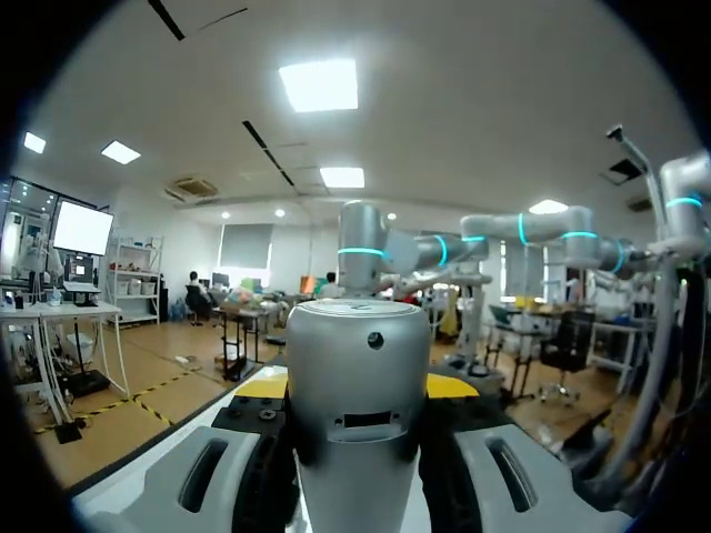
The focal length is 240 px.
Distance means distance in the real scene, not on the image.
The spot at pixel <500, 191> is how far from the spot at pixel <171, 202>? 634 centimetres
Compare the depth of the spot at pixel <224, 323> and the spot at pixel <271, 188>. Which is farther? the spot at pixel <271, 188>
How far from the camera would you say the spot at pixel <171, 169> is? 244 centimetres
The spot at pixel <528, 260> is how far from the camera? 401 centimetres
